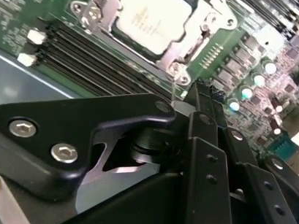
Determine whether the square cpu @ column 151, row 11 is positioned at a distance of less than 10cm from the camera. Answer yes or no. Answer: No.
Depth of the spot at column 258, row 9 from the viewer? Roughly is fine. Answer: 20cm.
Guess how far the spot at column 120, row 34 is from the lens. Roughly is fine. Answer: 22cm.
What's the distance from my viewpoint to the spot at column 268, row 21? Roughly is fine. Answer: 20cm.
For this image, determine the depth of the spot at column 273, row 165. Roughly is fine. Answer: 11cm.
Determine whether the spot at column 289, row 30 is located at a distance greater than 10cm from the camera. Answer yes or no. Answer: Yes.
